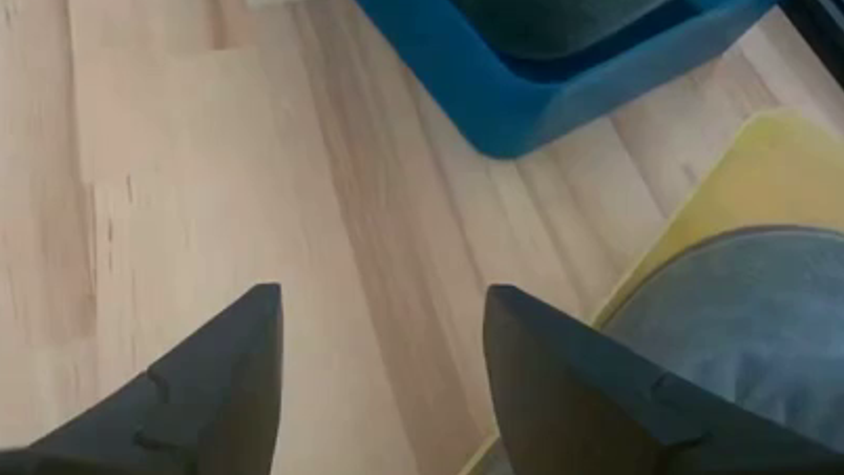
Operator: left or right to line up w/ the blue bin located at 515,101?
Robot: right
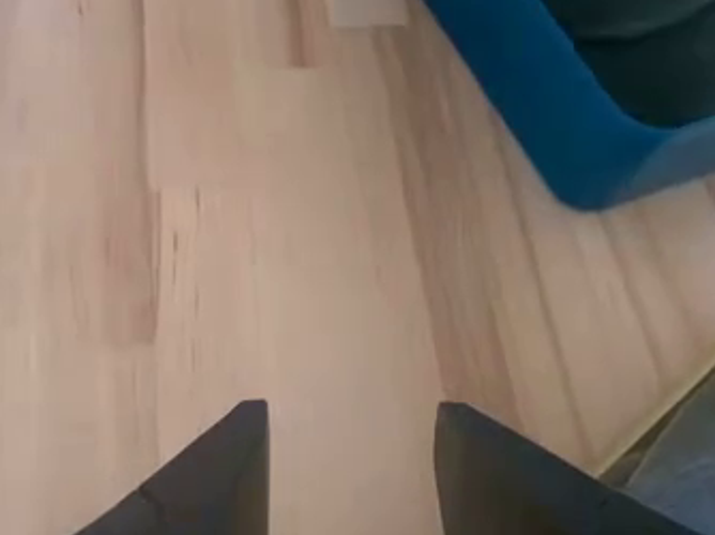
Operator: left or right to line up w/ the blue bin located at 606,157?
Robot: right
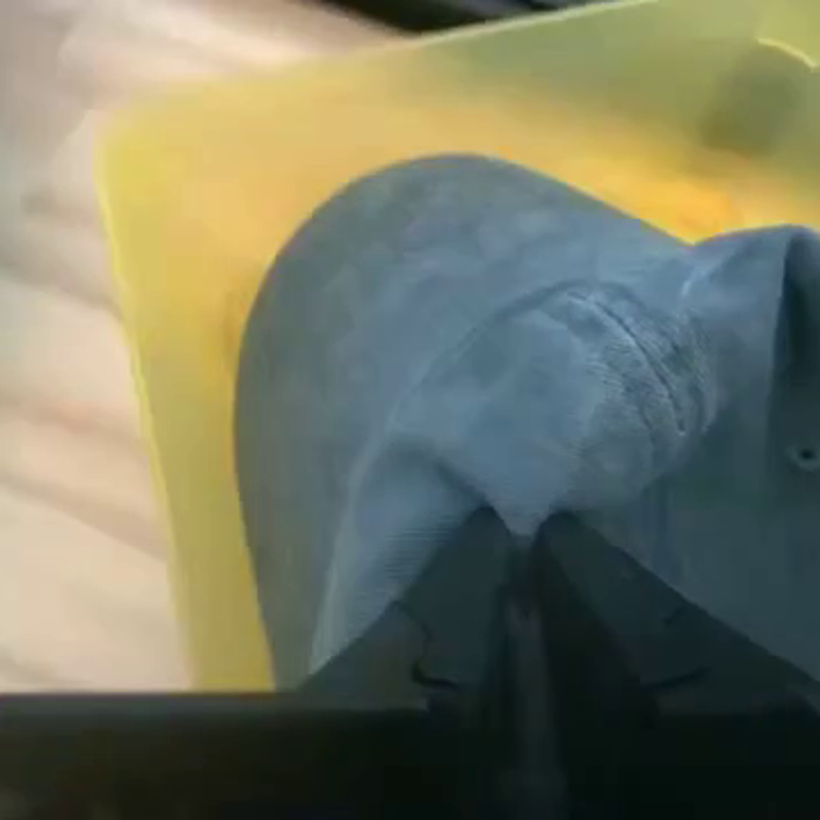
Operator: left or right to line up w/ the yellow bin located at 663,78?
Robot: right
